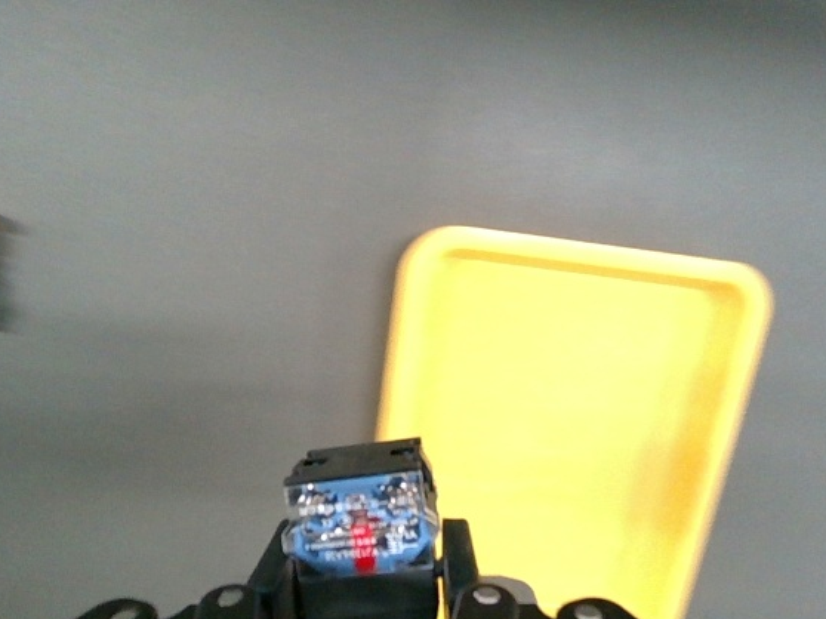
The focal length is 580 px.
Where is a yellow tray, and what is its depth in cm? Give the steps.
Position in the image: (570, 378)
Edge pixels: (383, 385), (729, 456)
Size in pixels = sqrt((729 - 383)^2 + (456 - 385)^2) = 353 px
Actual size: about 27.1 cm
Depth = focal length * actual size / size in pixels = 580 * 27.1 / 353 = 44.5 cm
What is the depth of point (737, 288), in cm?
40.6
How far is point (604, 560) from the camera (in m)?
0.485
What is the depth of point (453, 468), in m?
0.452
